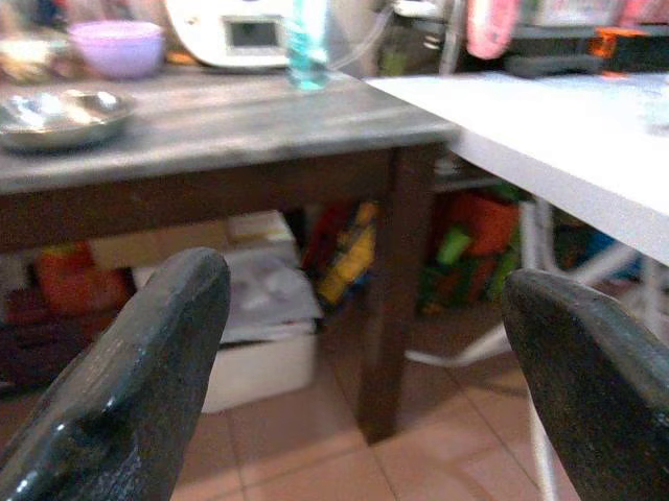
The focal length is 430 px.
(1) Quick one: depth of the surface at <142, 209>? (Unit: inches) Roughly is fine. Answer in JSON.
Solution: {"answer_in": 18}
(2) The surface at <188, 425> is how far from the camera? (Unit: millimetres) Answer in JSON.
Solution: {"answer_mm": 78}
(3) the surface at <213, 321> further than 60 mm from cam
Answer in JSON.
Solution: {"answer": true}
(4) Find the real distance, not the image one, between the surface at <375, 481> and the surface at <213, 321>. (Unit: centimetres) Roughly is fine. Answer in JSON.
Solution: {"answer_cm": 90}
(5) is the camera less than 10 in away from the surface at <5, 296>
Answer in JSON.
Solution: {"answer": false}
